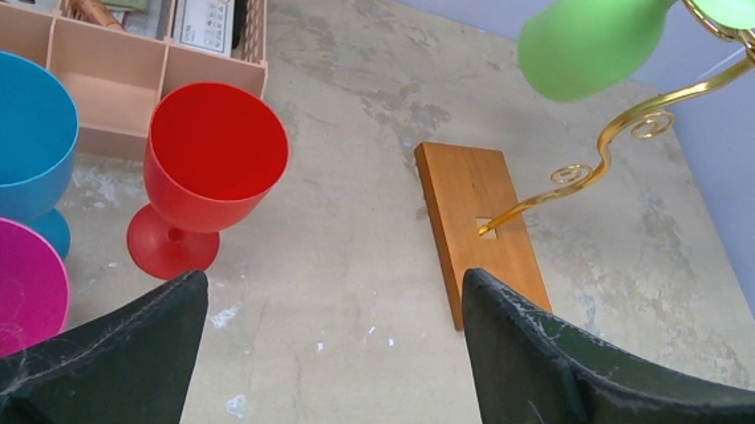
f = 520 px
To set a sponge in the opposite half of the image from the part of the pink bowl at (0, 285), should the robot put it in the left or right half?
right
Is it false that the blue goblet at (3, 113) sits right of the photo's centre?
yes
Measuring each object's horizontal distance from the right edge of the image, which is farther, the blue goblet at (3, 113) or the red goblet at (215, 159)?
the blue goblet
